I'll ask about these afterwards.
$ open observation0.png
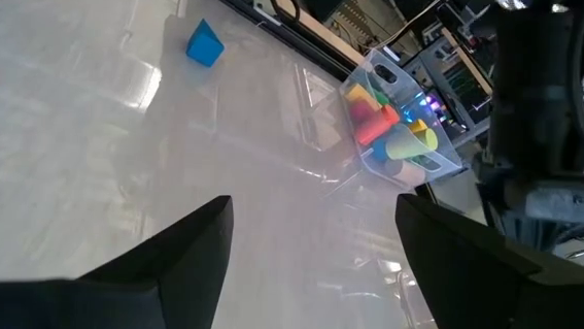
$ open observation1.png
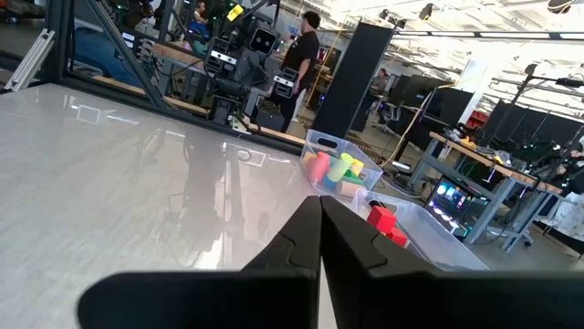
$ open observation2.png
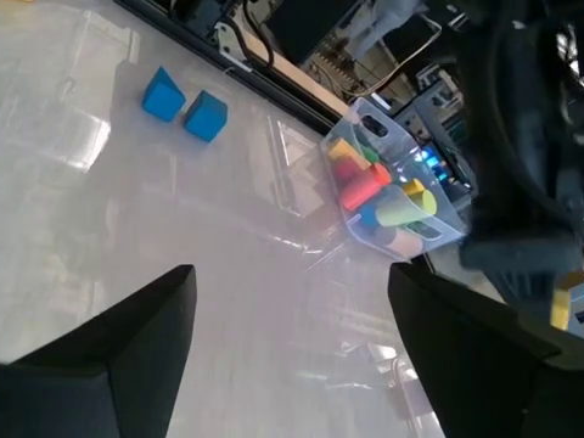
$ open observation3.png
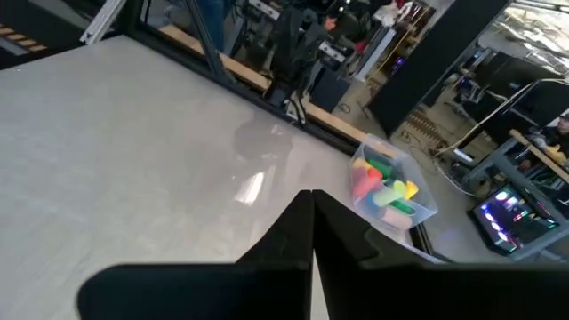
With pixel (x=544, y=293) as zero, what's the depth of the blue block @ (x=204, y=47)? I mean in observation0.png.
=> From the viewpoint, the blue block @ (x=204, y=47) is farther than pixel (x=544, y=293) by approximately 277 millimeters.
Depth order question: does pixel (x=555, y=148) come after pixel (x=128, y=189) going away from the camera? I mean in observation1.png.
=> Yes.
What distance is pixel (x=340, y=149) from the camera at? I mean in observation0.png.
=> By my estimate, pixel (x=340, y=149) is 452 millimeters from the camera.
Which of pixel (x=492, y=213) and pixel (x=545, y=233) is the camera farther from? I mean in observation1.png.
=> Comparing pixel (x=545, y=233) and pixel (x=492, y=213), the more distant object is pixel (x=545, y=233).
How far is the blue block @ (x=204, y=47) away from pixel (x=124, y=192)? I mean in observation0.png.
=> The estimated distance from pixel (x=124, y=192) to the blue block @ (x=204, y=47) is 180 millimeters.
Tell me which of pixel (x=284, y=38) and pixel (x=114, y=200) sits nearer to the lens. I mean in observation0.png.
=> In the comparison between pixel (x=284, y=38) and pixel (x=114, y=200), the closer to the camera is pixel (x=114, y=200).
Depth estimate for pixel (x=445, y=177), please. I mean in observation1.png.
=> Looking through the camera, pixel (x=445, y=177) is about 3264 millimeters away.
